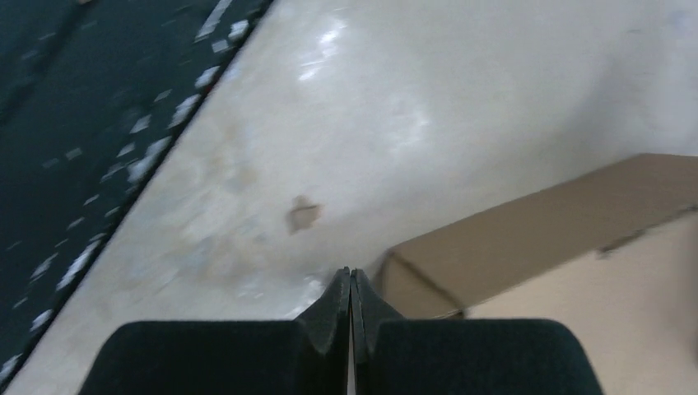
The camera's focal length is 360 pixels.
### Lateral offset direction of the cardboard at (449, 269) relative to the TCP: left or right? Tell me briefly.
Confirmed: right.

